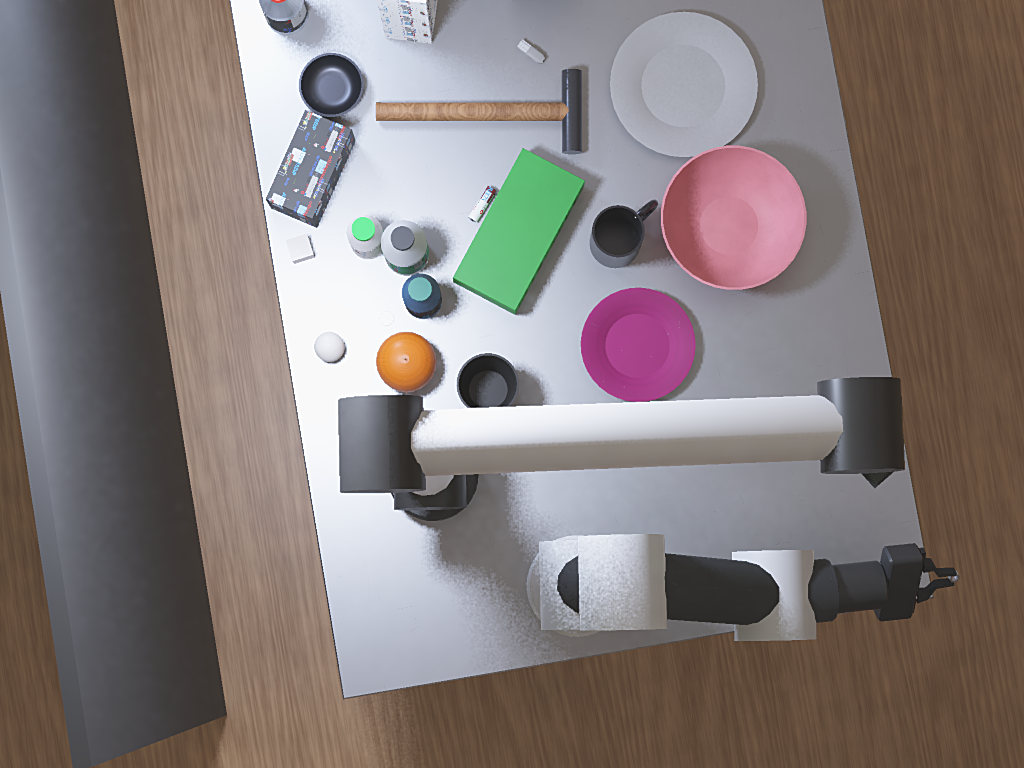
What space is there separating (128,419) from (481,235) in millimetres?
546

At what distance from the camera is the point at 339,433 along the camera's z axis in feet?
8.303

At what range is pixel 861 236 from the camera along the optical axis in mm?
3195

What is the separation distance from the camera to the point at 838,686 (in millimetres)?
3778

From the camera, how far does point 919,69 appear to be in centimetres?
386.9

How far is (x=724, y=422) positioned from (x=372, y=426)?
374mm

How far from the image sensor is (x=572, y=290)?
3188 mm

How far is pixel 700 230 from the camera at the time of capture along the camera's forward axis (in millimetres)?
3191

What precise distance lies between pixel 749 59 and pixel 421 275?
0.532 m

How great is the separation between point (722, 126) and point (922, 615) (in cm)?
99.2

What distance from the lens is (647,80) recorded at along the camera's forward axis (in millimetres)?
3210

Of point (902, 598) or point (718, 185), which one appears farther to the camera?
point (718, 185)

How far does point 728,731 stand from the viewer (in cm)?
377.1

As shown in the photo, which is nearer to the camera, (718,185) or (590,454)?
(590,454)

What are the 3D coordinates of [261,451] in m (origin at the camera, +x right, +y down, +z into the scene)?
(-0.397, 0.107, 3.811)

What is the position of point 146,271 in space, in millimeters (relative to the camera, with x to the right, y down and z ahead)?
(-563, -173, 3706)

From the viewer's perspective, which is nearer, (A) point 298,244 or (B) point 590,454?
(B) point 590,454
